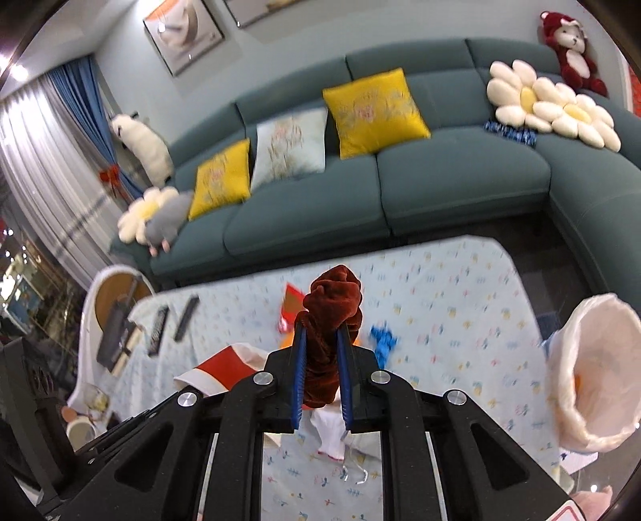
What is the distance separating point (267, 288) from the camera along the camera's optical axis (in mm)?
590

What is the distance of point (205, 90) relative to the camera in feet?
4.001

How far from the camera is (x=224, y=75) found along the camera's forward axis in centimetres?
114.2

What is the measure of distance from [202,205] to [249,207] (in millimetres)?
377

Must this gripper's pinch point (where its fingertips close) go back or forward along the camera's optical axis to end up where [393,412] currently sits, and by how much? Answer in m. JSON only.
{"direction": "back", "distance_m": 0.066}

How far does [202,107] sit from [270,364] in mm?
1864

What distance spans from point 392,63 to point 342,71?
27.8cm

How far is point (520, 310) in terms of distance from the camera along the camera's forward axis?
1.023ft

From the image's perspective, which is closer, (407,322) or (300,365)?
(300,365)

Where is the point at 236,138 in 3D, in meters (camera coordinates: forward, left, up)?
(1.332, 0.535, 0.821)

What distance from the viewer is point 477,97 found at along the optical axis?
2.805ft

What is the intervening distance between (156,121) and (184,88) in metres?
0.399

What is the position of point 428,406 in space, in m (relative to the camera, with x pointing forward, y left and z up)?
(0.069, -0.036, -0.046)

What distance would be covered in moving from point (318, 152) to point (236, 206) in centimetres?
48.9

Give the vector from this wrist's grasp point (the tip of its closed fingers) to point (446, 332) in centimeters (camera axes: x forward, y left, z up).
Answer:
(22.4, -19.8, -6.4)

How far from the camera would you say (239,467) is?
42 mm

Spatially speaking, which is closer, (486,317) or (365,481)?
(365,481)

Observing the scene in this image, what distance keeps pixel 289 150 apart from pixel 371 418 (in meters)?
1.183

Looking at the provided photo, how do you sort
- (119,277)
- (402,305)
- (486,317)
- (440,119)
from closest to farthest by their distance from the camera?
(486,317) → (402,305) → (440,119) → (119,277)

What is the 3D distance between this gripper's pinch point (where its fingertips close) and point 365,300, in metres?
0.344

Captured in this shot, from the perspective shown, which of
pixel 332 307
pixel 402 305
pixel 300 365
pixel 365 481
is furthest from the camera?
pixel 402 305

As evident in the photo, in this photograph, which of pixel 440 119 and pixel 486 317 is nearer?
pixel 486 317

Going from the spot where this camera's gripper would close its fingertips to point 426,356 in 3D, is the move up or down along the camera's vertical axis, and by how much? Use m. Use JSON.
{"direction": "down", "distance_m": 0.097}

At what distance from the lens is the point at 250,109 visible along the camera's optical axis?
1.234 metres

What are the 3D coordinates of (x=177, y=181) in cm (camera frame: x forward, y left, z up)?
(154.8, 107.7, 65.6)

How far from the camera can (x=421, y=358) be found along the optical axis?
0.344m

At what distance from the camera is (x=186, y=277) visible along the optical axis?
4.050 feet
